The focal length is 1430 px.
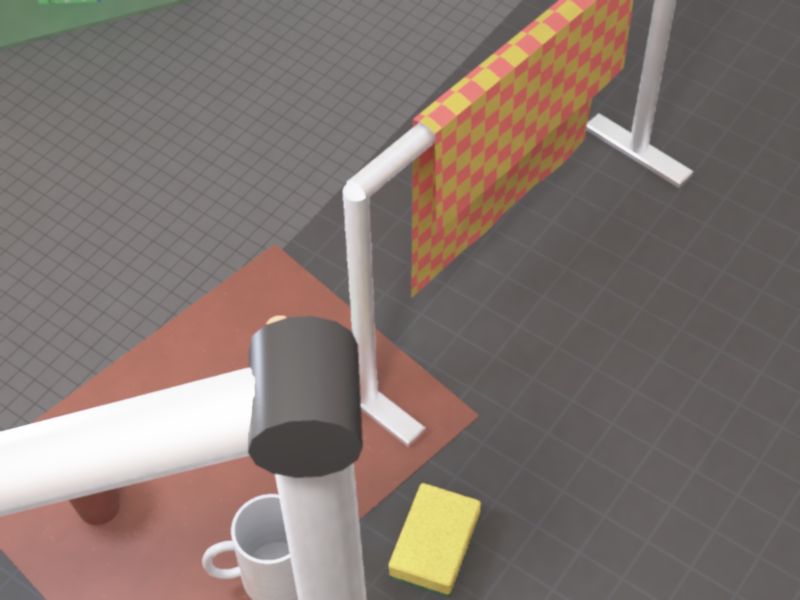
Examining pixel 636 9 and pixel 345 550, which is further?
pixel 636 9

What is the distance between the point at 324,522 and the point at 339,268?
793mm

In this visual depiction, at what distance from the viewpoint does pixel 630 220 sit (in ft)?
6.182

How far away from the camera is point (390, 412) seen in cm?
169.8

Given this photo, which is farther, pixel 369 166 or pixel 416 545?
pixel 416 545

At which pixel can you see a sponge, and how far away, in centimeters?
[434,540], 158.0 centimeters

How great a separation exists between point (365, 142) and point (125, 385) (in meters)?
1.484

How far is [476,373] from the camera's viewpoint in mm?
1746

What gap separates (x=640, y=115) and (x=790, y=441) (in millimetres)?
474

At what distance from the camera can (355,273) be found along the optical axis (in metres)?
1.497

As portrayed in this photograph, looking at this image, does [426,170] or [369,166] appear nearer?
[369,166]

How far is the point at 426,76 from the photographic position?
3.246 metres

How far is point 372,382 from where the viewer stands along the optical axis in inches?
65.73

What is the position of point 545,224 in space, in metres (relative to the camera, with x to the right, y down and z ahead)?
(0.191, -0.099, 1.882)

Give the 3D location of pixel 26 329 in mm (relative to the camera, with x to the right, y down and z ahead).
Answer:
(-741, 59, 2845)

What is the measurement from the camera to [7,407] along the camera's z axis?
2.738 metres

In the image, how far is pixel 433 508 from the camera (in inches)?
63.11

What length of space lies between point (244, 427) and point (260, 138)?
222.2 cm
